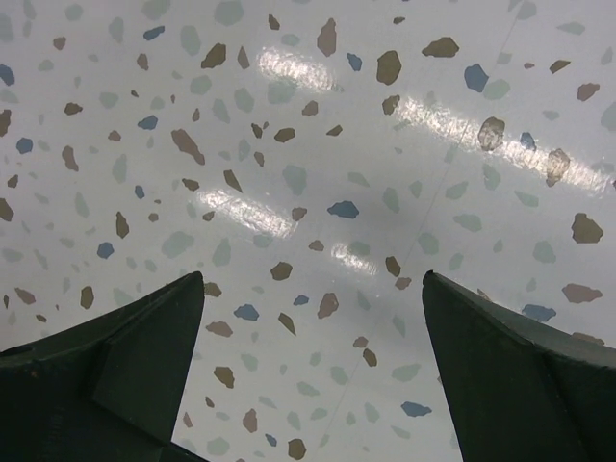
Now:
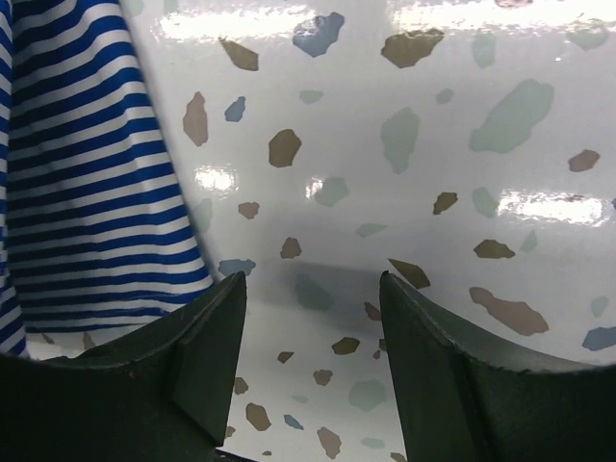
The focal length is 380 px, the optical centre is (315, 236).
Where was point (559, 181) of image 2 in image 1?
out of view
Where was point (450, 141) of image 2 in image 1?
hidden
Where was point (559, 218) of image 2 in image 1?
out of view
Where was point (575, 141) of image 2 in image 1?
out of view
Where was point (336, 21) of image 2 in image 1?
[551, 313]
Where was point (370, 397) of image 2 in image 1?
out of view
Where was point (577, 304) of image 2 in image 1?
out of view
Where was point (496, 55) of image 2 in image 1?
out of view
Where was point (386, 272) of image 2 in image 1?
on the gripper
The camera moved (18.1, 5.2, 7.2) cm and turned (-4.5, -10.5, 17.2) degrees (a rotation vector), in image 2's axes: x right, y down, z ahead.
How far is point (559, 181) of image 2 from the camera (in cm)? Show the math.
Match in image 1: out of view, so can't triangulate
Depth ~ 12.3 cm
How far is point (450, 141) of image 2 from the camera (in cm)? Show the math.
Match in image 1: hidden, so can't triangulate
Depth ~ 12.9 cm
